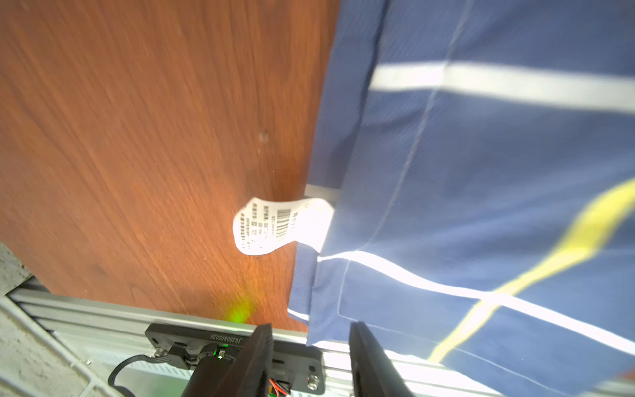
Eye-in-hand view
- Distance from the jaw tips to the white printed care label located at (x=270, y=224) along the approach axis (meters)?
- Approximately 0.045 m.
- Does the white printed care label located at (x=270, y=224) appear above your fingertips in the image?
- Yes.
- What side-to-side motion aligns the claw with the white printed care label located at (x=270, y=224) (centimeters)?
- From here, 2.6 cm left.
